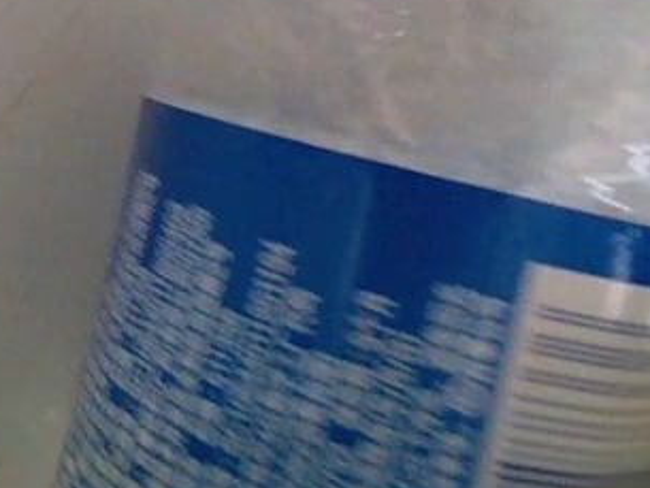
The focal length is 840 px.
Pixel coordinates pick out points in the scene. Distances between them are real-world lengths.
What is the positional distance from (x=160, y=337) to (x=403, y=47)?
0.05 metres

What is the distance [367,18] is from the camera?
10.2 centimetres

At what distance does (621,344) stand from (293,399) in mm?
25

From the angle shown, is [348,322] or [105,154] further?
[105,154]

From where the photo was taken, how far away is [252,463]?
0.06 m

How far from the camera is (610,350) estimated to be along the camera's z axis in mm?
65

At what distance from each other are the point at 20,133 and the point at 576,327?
0.07 metres

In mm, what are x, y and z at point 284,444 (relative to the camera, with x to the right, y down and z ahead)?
(-3, 14, 63)

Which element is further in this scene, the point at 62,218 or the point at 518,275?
the point at 62,218

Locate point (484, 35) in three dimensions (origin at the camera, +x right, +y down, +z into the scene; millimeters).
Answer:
(20, -26, 104)

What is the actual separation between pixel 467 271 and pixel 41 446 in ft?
0.24

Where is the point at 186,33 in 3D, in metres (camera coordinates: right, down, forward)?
(-0.017, -0.026, 0.102)

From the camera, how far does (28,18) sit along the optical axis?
97 mm

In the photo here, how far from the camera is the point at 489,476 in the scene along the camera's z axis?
64 mm

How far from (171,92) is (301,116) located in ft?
0.06

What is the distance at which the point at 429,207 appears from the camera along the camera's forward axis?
2.38 inches

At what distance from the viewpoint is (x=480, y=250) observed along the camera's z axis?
0.200 feet

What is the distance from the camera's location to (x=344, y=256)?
2.42 inches

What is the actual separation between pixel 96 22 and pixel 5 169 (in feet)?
0.07

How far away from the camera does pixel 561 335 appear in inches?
2.50

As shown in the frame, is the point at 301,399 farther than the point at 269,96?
No
